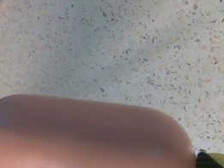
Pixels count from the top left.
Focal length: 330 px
Please compare the surface at (105, 62) and the surface at (33, 129) and say which is nearer to the camera.
Options: the surface at (105, 62) | the surface at (33, 129)
Answer: the surface at (33, 129)
does the camera sit more than 0.3 metres from the surface at (24, 49)
Options: No | Yes
Answer: Yes
Assess if the surface at (109, 123) is at a larger distance from the camera than the surface at (43, 26).
Options: No | Yes
Answer: No
What's the camera's distance to the surface at (137, 147)?
Options: 0.181 metres | 0.018 metres | 0.084 metres | 0.039 metres
Answer: 0.084 metres
